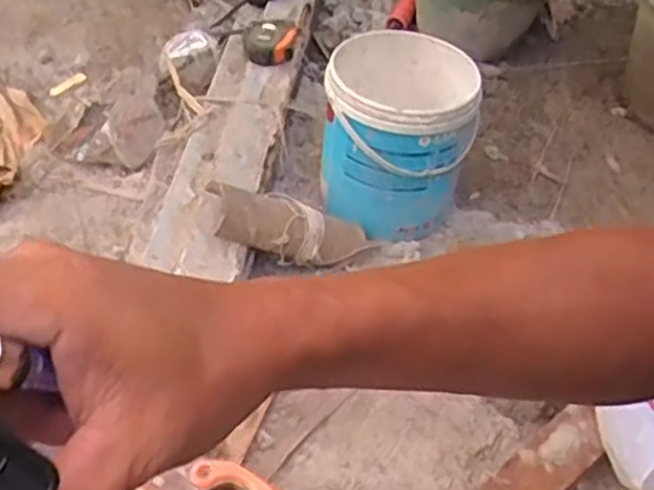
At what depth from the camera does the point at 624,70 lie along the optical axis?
107.0cm

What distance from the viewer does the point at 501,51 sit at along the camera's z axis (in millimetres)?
1105

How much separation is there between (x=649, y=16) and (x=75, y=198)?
73.5cm

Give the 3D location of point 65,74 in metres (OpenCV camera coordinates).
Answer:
(-0.375, -0.245, 1.114)

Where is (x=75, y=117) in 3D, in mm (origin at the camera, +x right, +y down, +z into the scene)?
(-335, -170, 1036)

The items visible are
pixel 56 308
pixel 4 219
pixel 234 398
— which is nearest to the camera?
pixel 56 308

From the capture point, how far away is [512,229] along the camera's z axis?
0.937 meters

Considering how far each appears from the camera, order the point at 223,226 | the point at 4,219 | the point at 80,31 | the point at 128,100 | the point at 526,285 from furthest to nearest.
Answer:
1. the point at 80,31
2. the point at 128,100
3. the point at 4,219
4. the point at 223,226
5. the point at 526,285

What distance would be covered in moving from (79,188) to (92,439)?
775 mm

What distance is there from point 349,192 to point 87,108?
0.397 metres

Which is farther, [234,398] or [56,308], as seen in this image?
[234,398]

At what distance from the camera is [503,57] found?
1.113 meters

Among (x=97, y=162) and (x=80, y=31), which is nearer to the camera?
(x=97, y=162)

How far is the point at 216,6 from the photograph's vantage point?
1.156 meters

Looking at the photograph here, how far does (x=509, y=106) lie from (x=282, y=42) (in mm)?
319

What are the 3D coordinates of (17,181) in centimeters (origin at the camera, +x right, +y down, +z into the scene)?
(-38.4, -7.9, 96.9)

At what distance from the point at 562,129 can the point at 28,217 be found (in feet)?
2.248

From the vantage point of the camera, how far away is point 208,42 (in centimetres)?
106.1

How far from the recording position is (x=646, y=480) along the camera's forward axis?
2.078ft

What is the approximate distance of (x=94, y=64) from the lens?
1129 mm

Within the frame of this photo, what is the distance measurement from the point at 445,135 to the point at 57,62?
628mm

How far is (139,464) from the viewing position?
23.7cm

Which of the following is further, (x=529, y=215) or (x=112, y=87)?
(x=112, y=87)
